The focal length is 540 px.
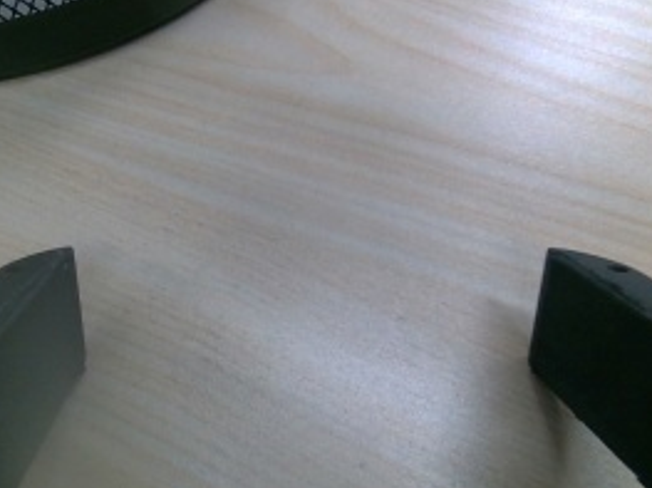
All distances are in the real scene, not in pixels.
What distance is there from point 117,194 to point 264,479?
0.09 meters

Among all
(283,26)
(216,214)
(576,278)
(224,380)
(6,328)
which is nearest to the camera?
(6,328)

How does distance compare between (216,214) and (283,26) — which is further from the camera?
(283,26)

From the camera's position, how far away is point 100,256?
0.456 ft

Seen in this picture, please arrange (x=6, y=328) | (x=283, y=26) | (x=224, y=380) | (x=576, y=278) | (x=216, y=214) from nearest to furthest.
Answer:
(x=6, y=328) → (x=576, y=278) → (x=224, y=380) → (x=216, y=214) → (x=283, y=26)

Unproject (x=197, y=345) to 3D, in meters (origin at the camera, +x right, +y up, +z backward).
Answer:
(-0.032, -0.025, -0.129)

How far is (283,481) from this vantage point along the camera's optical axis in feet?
0.38

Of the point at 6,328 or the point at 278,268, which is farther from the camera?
the point at 278,268

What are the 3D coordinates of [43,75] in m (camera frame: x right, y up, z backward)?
(-0.093, 0.056, -0.167)

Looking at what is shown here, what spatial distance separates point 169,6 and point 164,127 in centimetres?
4.6

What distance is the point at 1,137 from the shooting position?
0.507 feet

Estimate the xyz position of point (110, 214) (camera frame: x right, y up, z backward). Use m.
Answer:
(-0.060, 0.008, -0.145)

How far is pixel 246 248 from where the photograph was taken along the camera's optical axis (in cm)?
14.3

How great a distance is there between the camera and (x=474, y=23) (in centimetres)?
18.8

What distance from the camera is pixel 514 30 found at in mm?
187

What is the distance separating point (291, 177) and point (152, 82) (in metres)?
0.06

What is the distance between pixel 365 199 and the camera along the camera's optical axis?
15.2cm

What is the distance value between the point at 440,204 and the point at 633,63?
3.39 inches

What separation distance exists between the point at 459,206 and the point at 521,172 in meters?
0.02

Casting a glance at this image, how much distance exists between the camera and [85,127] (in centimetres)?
15.8

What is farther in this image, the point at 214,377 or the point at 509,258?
the point at 509,258

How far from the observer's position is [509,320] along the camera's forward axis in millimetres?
139
